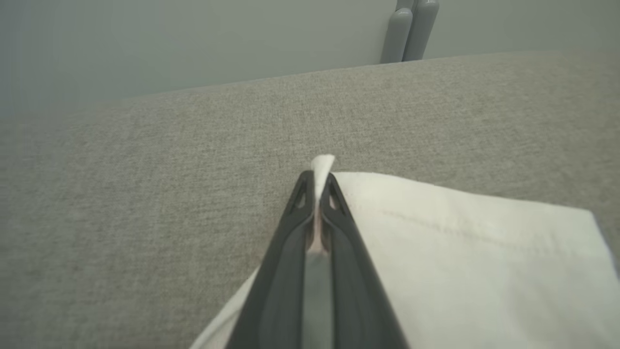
Farther one, the spot at (557, 60) or the spot at (195, 22)?
the spot at (195, 22)
What's the distance from my viewpoint to the spot at (183, 34)? Roughly is fine. Spell it out.
three hundred forty millimetres
How far does the camera sit from the spot at (53, 58)? Roughly is fine. Spell it out.
three hundred twenty-five millimetres
What's the as-the-crow-flies distance from the spot at (225, 60) to the spot at (183, 34)? Roughly is fine. Spell it out.
sixty-seven millimetres
depth check: the spot at (556, 190) beyond the spot at (225, 60)? Reply YES or NO.
NO
